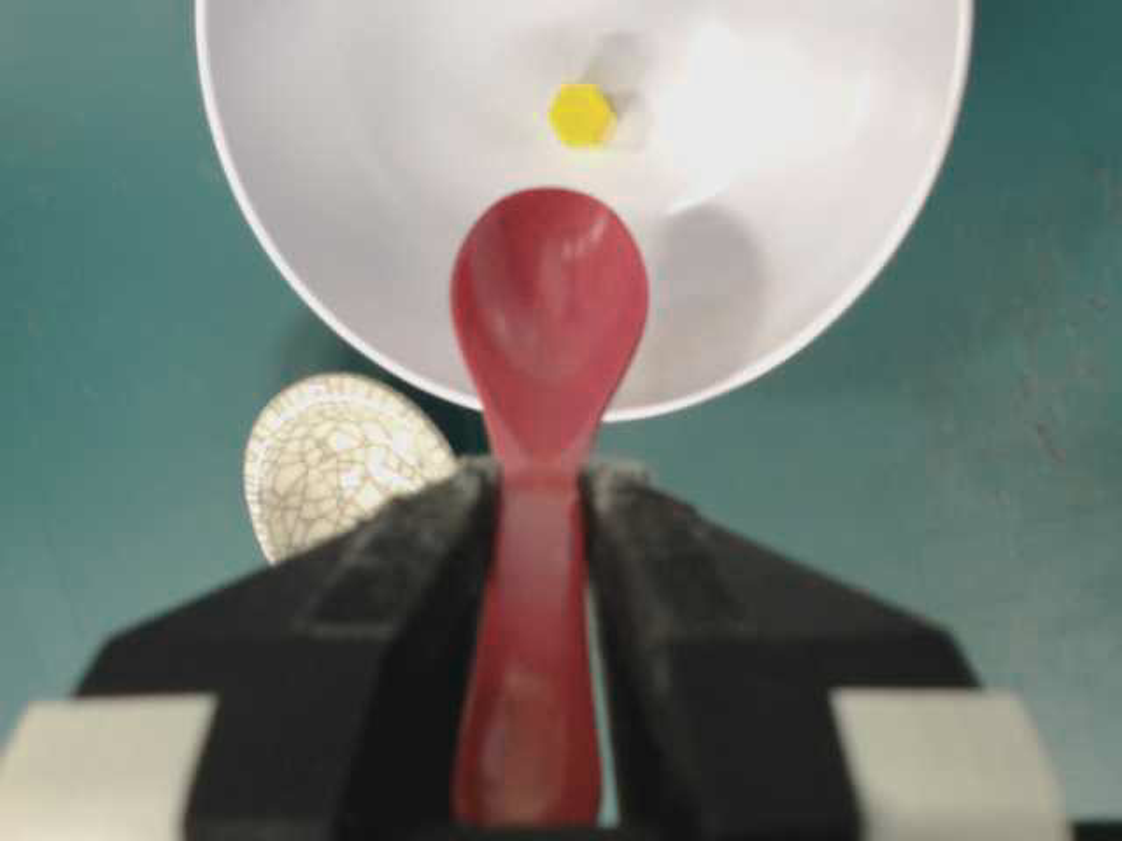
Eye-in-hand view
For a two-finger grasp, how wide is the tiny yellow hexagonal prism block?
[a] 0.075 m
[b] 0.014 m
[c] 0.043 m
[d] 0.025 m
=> [b] 0.014 m
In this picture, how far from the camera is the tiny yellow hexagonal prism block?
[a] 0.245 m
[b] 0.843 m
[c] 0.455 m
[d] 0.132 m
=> [a] 0.245 m
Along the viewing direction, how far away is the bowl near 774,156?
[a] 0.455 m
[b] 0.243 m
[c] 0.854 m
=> [b] 0.243 m
